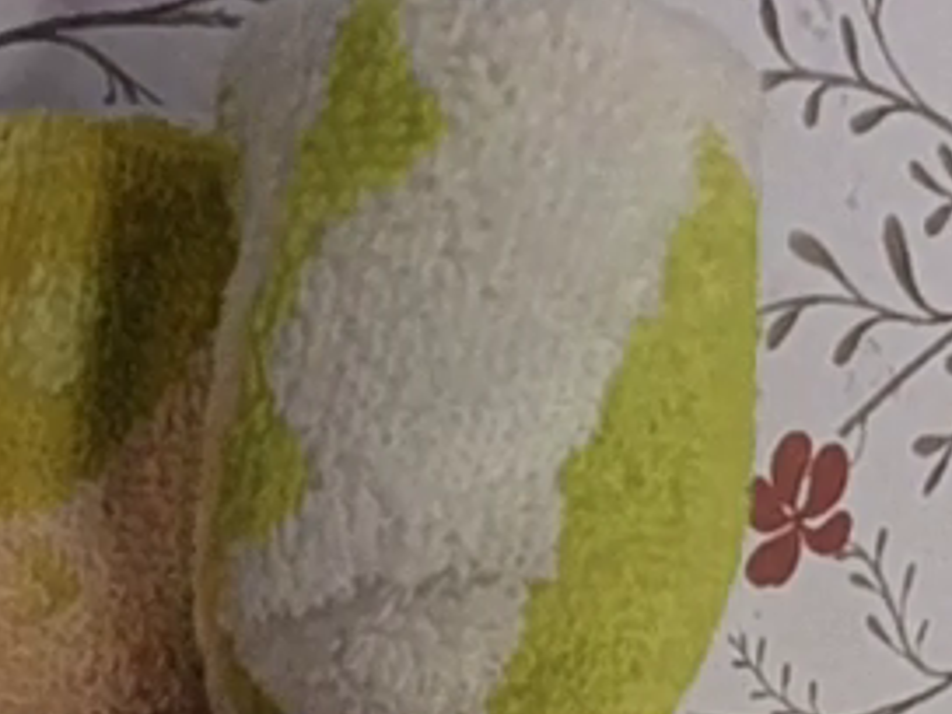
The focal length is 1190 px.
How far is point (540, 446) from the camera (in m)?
0.076
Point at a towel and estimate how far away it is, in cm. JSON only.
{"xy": [488, 379], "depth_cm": 7.5}
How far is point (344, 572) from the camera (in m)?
0.075
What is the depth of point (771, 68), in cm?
14.2
